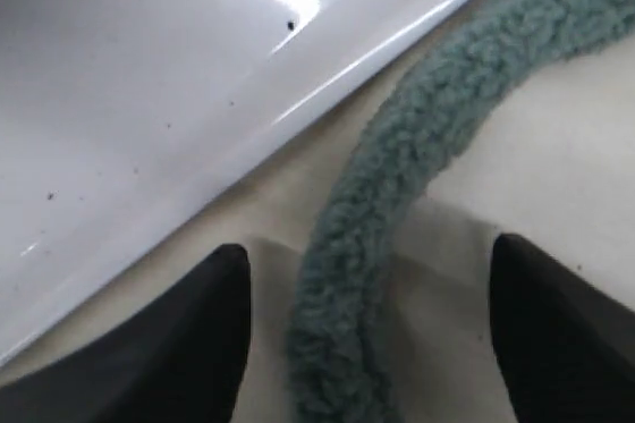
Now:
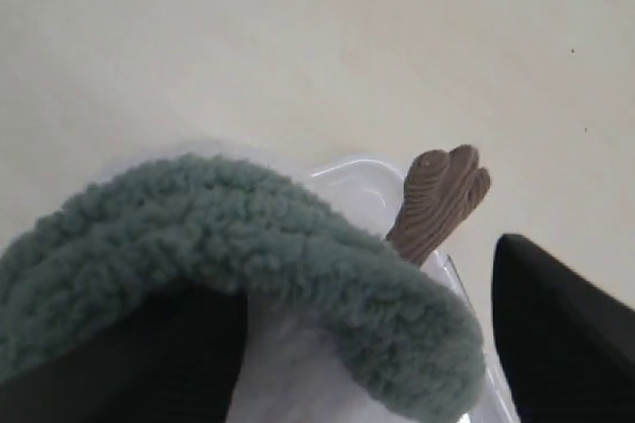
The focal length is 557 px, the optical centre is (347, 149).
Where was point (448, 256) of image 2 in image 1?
out of view
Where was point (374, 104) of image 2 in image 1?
out of view
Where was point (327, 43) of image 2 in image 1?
out of view
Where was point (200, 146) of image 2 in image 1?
out of view
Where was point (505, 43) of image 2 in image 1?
out of view
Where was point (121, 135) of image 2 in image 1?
out of view
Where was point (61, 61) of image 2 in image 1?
out of view
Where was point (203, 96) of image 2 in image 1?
out of view
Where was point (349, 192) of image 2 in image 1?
out of view
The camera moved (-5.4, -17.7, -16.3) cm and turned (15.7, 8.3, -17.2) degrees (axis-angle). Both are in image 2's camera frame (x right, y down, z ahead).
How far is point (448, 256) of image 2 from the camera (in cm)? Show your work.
In image 1: out of view, so can't triangulate
Estimated depth ≈ 32.8 cm
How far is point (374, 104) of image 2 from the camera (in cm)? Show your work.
In image 1: out of view, so can't triangulate
Estimated depth ≈ 33.9 cm
